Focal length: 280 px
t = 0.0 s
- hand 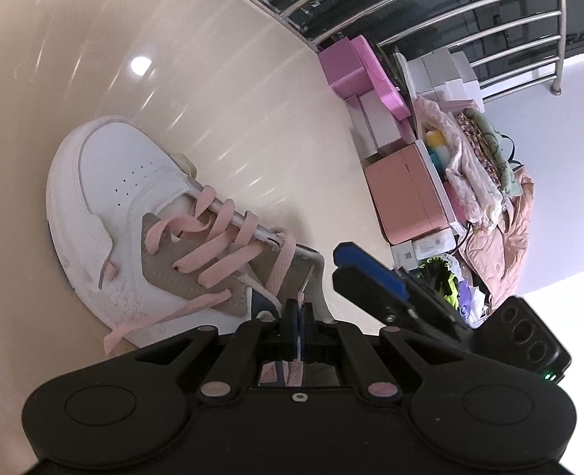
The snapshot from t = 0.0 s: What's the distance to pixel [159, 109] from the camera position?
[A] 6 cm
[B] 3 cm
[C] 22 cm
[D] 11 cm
[C] 22 cm
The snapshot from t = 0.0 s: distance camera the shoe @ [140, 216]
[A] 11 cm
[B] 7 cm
[A] 11 cm
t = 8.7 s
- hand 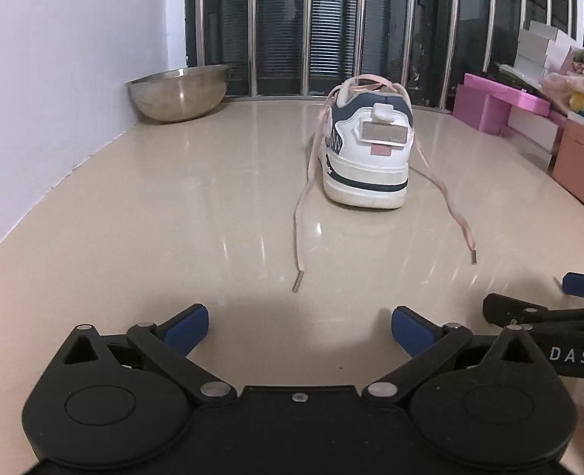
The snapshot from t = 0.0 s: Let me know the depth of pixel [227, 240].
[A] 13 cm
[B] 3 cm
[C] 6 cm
[A] 13 cm
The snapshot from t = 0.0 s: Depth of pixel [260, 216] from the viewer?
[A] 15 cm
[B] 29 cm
[B] 29 cm
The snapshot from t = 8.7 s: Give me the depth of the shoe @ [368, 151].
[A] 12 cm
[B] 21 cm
[B] 21 cm
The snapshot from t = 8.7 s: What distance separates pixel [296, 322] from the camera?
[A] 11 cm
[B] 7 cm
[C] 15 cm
[C] 15 cm
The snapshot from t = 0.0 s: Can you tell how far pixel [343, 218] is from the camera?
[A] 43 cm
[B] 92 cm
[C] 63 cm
[A] 43 cm
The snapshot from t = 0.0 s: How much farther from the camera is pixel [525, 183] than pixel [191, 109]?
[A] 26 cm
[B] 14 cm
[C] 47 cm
[C] 47 cm
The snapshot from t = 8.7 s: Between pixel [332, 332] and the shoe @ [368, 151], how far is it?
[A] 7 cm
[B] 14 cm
[B] 14 cm
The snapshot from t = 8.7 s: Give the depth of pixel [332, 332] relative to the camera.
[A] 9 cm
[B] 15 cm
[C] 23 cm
[B] 15 cm
